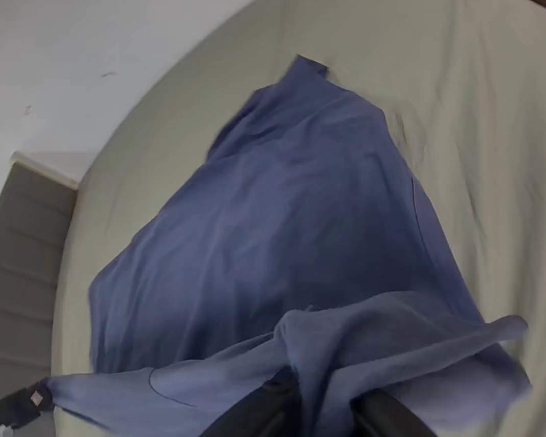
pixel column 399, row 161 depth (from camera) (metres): 0.241
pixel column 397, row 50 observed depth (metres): 0.305
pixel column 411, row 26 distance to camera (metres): 0.309
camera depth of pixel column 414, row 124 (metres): 0.250
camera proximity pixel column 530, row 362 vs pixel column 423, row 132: pixel column 530, row 362
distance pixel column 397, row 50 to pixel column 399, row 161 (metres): 0.179
